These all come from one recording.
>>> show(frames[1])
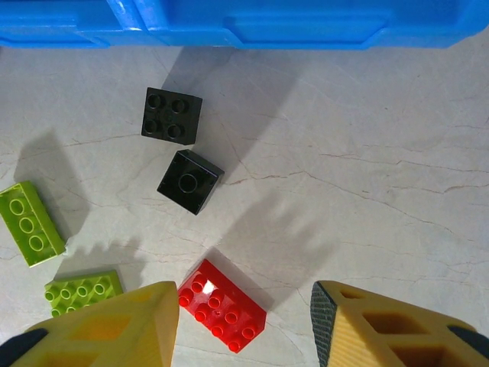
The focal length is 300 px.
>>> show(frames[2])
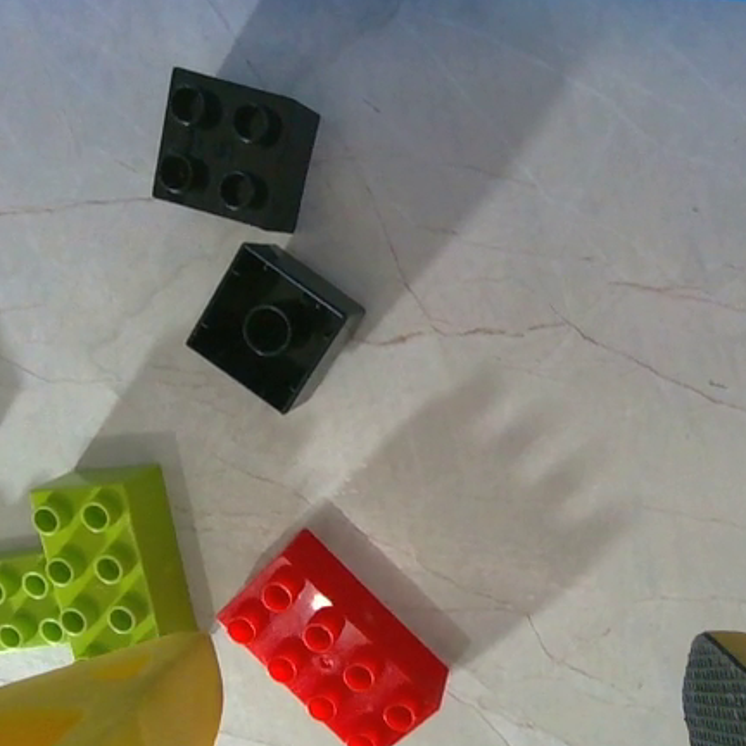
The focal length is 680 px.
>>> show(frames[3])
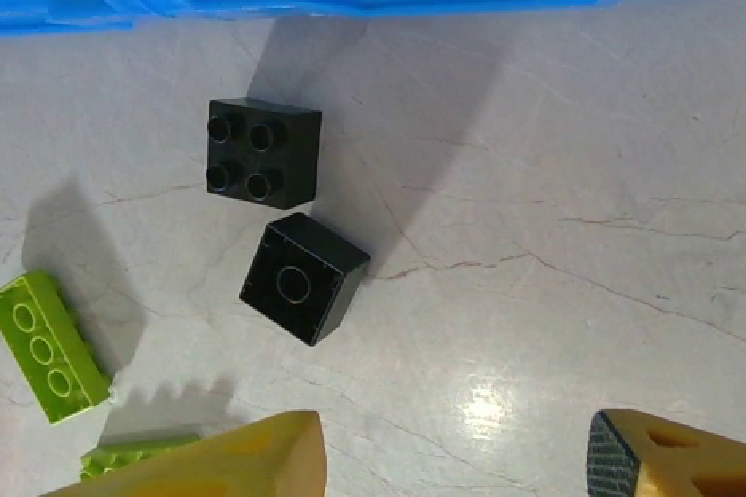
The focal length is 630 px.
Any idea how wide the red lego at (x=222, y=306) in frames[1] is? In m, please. 0.036
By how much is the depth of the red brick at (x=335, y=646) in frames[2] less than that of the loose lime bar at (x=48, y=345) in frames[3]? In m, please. 0.075
